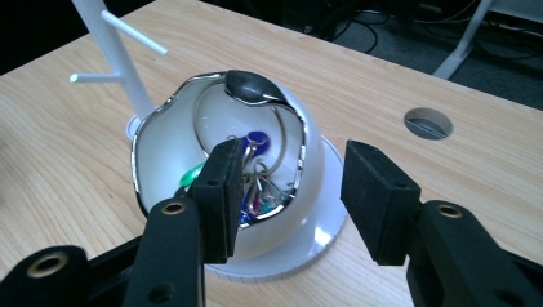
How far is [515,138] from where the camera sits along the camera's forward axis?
0.938 ft

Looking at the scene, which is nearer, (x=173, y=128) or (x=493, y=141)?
(x=173, y=128)

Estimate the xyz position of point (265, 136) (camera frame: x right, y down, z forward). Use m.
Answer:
(-0.006, -0.016, 0.251)

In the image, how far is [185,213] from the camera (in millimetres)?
68

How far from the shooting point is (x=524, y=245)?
0.22 meters

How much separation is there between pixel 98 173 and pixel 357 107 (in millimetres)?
295

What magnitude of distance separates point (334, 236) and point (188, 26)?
1.390 ft

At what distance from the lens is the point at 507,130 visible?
0.29m

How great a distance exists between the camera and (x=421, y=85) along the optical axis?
1.136 feet

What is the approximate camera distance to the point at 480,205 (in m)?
0.24

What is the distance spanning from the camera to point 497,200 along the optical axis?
0.24 m

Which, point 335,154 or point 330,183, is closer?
point 330,183

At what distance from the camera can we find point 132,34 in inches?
8.84

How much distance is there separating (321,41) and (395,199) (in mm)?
394

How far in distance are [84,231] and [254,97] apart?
8.21 inches

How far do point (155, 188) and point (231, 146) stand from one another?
5.18 inches

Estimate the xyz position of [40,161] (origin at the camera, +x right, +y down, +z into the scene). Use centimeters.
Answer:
(-25.8, 0.9, 30.9)

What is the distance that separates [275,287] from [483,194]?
0.20 meters

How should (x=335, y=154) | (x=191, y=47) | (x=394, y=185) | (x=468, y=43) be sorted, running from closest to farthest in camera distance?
(x=394, y=185) < (x=335, y=154) < (x=191, y=47) < (x=468, y=43)

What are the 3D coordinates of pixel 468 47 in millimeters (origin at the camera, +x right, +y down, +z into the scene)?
(957, -517, 1353)

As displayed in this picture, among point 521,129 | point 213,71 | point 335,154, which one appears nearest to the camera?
point 335,154

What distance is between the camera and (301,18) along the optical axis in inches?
61.10

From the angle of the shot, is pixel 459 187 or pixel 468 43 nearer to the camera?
pixel 459 187
